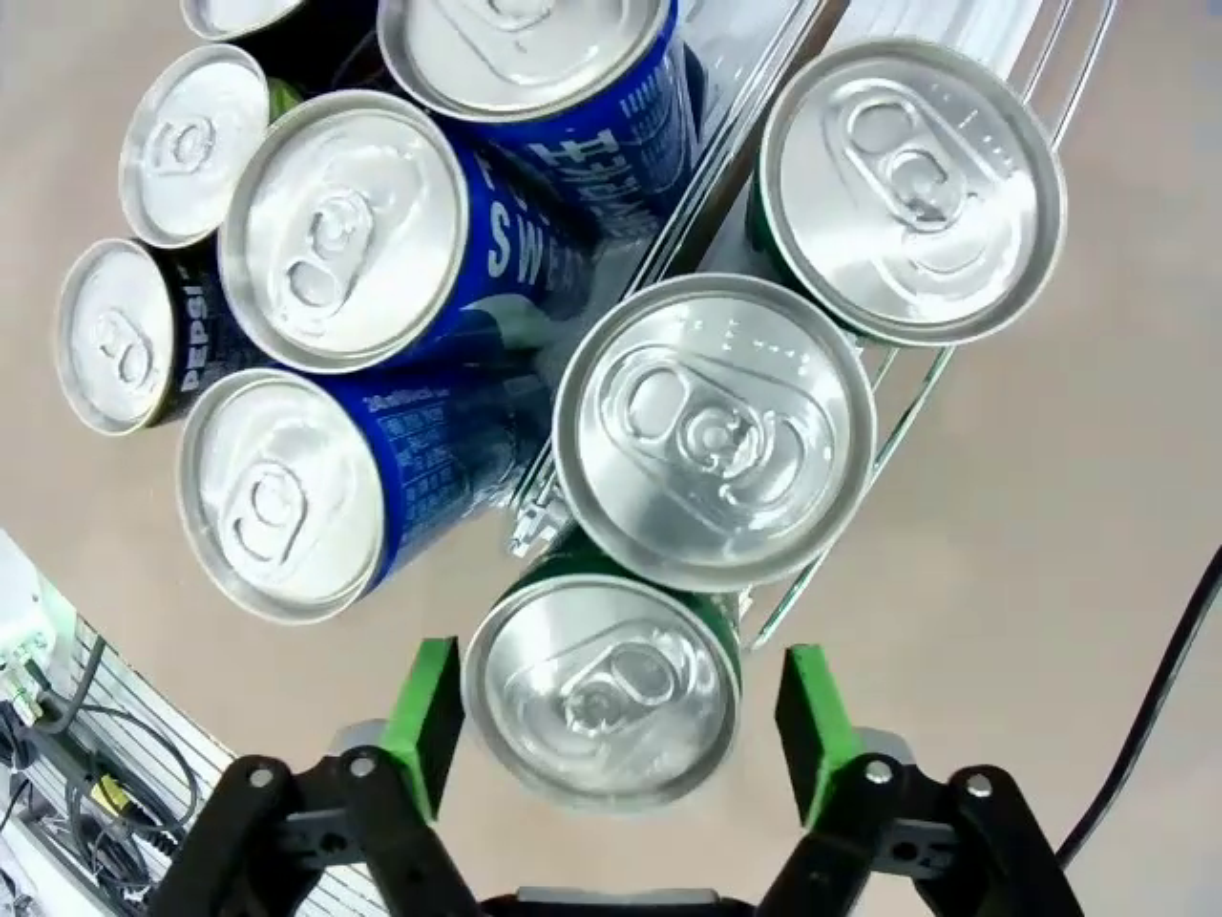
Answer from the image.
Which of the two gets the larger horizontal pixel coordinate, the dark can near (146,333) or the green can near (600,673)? the green can
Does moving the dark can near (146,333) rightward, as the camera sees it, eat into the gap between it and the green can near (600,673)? yes
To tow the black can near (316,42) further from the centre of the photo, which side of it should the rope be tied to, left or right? left
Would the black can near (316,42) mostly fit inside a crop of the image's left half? yes
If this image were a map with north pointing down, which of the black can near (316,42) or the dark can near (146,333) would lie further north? the dark can
